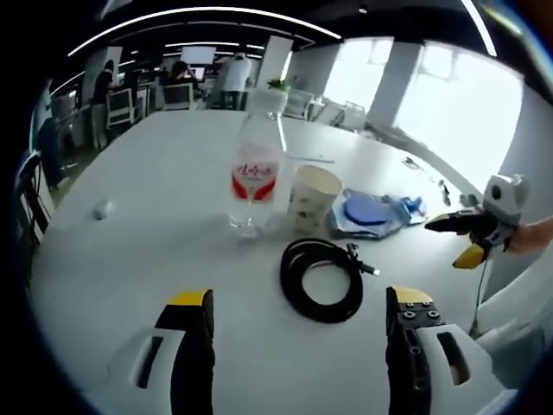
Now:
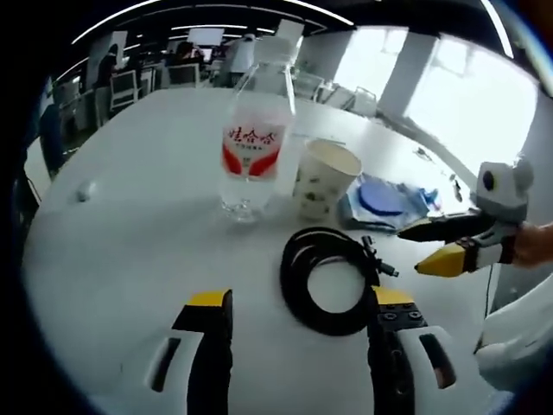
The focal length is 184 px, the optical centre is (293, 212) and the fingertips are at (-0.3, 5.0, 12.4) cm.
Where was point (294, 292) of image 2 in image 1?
[292, 290]
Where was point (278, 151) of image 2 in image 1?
[275, 180]
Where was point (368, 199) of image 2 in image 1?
[353, 212]
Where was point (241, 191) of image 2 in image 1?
[246, 212]
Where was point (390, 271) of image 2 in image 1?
[371, 271]
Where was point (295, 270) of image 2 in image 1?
[292, 273]
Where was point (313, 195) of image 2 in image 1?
[304, 213]
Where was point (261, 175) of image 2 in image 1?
[262, 199]
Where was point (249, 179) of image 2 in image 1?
[252, 202]
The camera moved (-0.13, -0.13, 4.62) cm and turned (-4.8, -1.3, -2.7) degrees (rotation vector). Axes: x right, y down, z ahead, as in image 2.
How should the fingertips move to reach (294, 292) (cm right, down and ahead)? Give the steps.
In image 1: (292, 290)
Lens distortion: small
Without the rotation = (292, 290) rotated by (4.8, 1.3, 2.7) degrees = (293, 272)
Parallax in y = 272 - 292 = -20 px
Pixels from centre = 272 - 212 = 60 px
Depth = (focal length · move down - pixels from centre · move ahead) / parallax = (184 · (-0.13) - 60 · 4.62) / (-20) = (-23.92 - 277.2) / (-20) = -301.12 / (-20) = 15.1 cm
Right of the camera ≈ 0.1 cm
Down from the camera ≈ 7.0 cm
From the fingertips = (right, down, depth) - fingertips = (0.1, 7.0, 15.1) - (-0.3, 5.0, 12.4) = (0.4, 2.0, 2.7) cm
Between the fingers? no
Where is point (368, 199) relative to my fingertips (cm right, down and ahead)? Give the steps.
In image 1: (353, 212)
Lens distortion: too large to triangulate
Depth ≈ 27.6 cm
Right of the camera ≈ 12.0 cm
Down from the camera ≈ -2.2 cm
From the fingertips = (right, down, depth) - fingertips = (12.0, -2.2, 27.6) - (-0.3, 5.0, 12.4) = (12.3, -7.2, 15.2) cm
Between the fingers? no
